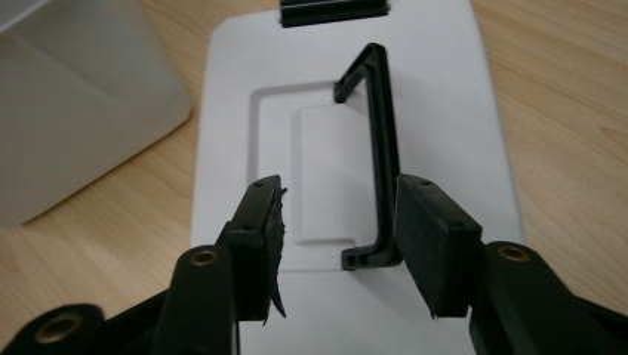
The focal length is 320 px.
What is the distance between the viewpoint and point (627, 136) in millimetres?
186

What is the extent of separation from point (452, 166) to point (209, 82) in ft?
0.560

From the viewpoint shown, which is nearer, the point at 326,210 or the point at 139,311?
the point at 139,311

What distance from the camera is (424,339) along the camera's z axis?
0.163 metres

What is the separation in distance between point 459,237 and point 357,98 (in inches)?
5.88

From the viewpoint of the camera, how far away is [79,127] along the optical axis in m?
0.177

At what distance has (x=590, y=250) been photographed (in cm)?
17.3

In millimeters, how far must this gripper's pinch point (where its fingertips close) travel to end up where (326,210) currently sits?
77

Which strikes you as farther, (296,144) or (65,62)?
(296,144)

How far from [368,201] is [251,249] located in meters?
0.122

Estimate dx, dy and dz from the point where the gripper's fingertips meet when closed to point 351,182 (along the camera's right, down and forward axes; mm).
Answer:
(14, -3, 79)

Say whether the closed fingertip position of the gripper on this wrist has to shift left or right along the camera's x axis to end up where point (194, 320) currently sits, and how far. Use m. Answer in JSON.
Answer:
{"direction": "left", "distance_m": 0.028}

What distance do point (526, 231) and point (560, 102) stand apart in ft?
0.279

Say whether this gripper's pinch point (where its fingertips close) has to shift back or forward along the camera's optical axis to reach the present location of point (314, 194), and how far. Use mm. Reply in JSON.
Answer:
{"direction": "forward", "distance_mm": 80}

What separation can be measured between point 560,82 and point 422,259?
7.62 inches

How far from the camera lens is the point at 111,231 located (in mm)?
216

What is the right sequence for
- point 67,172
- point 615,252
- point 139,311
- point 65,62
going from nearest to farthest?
point 139,311 → point 65,62 → point 615,252 → point 67,172

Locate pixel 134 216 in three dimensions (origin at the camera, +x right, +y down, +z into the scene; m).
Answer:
(-0.122, 0.027, 0.217)

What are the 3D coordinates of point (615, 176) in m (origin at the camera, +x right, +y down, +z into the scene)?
(0.171, 0.000, 0.182)

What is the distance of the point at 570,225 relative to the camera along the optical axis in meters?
0.178

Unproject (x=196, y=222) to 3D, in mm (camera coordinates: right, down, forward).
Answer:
(-73, 28, 199)

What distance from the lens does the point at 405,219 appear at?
0.306 ft

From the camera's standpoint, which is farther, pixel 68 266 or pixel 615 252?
pixel 68 266

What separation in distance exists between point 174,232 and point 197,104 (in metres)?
0.093

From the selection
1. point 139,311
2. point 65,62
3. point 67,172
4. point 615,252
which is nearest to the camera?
point 139,311

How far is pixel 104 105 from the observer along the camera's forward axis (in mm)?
175

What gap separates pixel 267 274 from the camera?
75 millimetres
